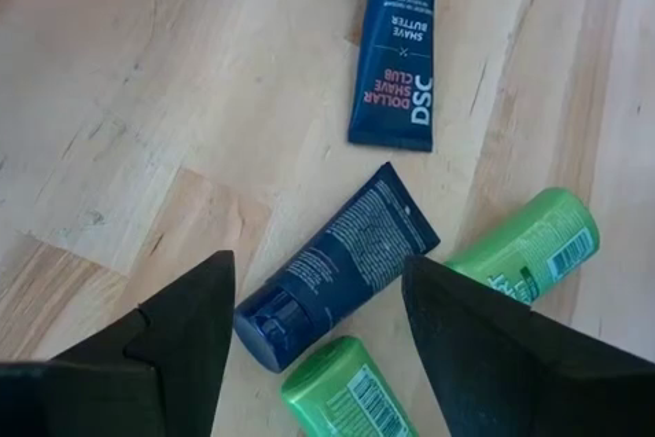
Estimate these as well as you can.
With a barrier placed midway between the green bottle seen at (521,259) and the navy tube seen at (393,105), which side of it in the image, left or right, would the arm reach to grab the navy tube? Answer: left
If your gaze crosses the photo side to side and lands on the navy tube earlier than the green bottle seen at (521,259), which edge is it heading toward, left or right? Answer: right
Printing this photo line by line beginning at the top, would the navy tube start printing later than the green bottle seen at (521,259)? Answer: no
